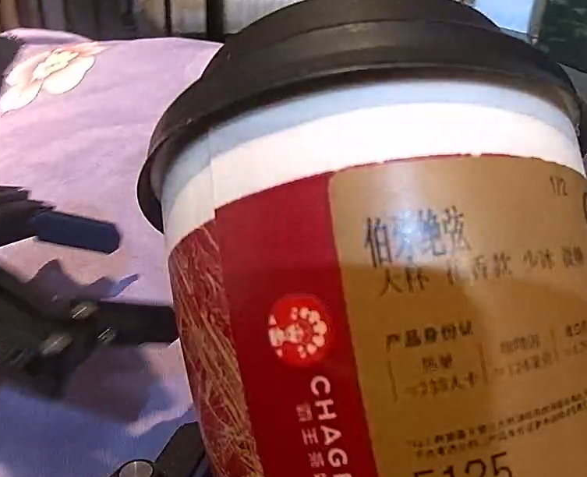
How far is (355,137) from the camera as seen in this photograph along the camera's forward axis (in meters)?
0.07

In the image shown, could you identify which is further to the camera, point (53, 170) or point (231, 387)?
point (53, 170)

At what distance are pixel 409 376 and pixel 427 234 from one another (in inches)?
0.73

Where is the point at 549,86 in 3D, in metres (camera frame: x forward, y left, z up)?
(0.072, -0.043, 0.027)

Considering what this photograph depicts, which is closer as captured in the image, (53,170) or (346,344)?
(346,344)

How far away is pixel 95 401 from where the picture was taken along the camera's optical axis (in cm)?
23.2

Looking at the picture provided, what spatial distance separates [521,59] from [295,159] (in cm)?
4.1

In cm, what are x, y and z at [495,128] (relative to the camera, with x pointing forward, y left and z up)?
(6.5, -2.9, 1.7)

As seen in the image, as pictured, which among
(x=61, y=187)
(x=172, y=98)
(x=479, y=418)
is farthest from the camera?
(x=172, y=98)

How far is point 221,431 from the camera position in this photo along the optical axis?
0.07 m

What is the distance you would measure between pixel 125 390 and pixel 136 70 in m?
0.38

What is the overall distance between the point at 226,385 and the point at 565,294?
0.05 meters

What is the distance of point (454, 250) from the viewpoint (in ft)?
0.20

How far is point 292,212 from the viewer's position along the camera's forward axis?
67 millimetres

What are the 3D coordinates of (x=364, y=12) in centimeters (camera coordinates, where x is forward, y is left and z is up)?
(7.6, -1.0, 3.9)

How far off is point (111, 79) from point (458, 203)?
1.690 feet

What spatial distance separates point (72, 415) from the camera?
224 millimetres

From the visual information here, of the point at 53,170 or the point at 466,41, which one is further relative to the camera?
the point at 53,170

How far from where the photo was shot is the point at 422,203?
0.203ft

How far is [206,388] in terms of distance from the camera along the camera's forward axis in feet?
0.25

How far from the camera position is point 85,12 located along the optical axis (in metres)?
1.07

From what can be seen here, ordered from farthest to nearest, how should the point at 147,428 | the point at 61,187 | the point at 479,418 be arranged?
the point at 61,187
the point at 147,428
the point at 479,418

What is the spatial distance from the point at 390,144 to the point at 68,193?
0.36 meters
